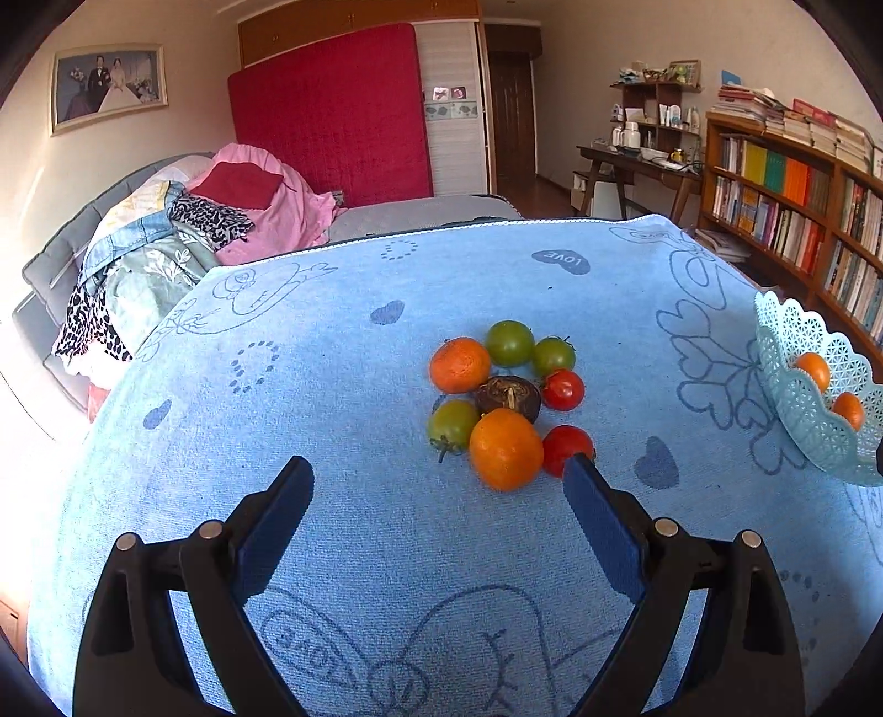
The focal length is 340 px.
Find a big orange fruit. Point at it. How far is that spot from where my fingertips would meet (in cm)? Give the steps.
Where the fingertips would meet: pixel (437, 452), depth: about 13.1 cm
Big orange fruit: pixel (504, 442), depth: about 15.8 cm
Forward = object depth - fingertip depth = 15.8 - 13.1 = 2.7 cm
Right of the fingertips: about 3.2 cm
Down from the fingertips: about 0.3 cm
Distance = sqrt(forward^2 + right^2 + down^2) = sqrt(2.7^2 + 3.2^2 + 0.3^2) = 4.2 cm
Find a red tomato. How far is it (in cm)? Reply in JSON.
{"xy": [565, 442], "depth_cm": 16.5}
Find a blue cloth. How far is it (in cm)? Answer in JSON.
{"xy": [421, 591], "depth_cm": 13.3}
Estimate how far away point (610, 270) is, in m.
0.34
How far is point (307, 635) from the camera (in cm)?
11.3
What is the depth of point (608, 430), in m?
0.19
